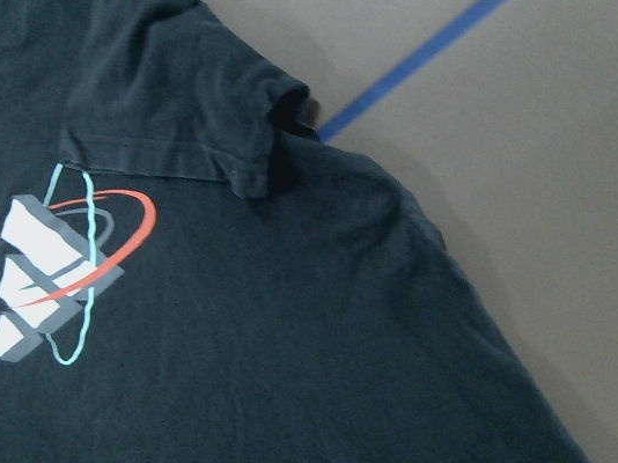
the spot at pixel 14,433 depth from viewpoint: 391 millimetres
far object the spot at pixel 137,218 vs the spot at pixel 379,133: The spot at pixel 137,218
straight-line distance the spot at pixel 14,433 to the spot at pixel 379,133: 340 millimetres
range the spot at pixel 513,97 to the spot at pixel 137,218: 245 millimetres
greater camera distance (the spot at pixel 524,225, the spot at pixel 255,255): The spot at pixel 255,255
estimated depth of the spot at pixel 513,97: 273 millimetres
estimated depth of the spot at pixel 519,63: 271 millimetres
